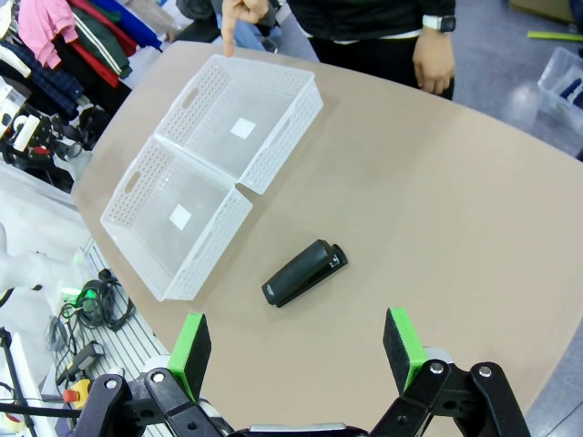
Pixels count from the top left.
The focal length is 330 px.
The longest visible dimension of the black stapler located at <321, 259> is 11.9 centimeters.
